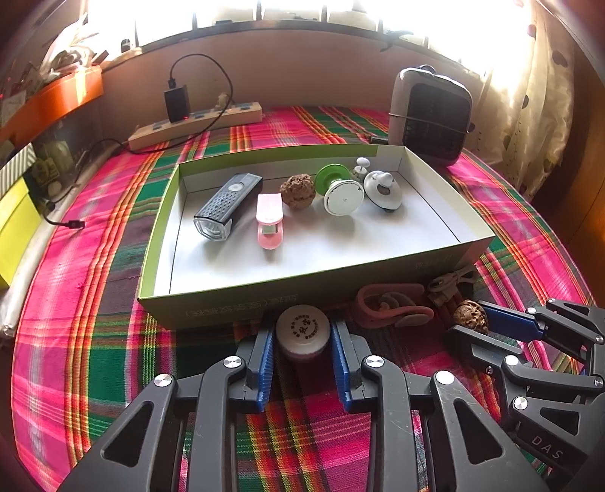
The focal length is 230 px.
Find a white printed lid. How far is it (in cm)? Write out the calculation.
Location: (303, 329)
Edges: (278, 342), (329, 322)
Apparent size = √((329 − 278)² + (342 − 322)²) = 55 px
Actual size ≈ 2.6 cm
Distance = focal length × actual size / apparent size = 230 × 2.6 / 55 = 10.9 cm
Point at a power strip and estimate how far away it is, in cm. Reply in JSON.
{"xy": [197, 124], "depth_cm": 32.1}
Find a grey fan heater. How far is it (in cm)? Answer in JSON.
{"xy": [431, 113], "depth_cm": 21.8}
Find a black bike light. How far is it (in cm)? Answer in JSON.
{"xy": [227, 204], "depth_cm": 15.7}
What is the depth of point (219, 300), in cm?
10.1
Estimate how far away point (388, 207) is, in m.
0.190
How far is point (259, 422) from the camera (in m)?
0.091
